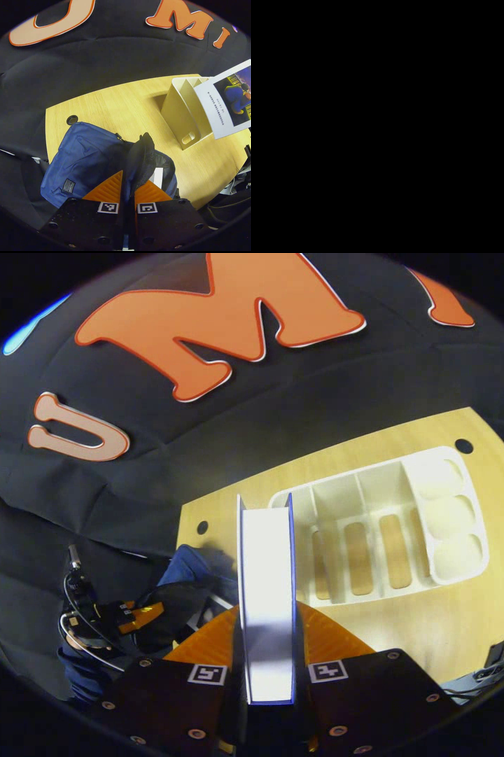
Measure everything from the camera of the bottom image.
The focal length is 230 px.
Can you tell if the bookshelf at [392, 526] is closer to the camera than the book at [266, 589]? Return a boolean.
False
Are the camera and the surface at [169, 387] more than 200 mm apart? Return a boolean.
True
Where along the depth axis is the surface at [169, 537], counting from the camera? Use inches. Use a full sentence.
The surface at [169, 537] appears at a camera distance of 40.2 in.
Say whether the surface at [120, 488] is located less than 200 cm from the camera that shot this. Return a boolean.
True
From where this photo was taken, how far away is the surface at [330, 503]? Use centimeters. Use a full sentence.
From the viewpoint of this photo, the surface at [330, 503] is 43.8 cm away.
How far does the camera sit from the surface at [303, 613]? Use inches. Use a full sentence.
The camera is separated from the surface at [303, 613] by 4.8 in.
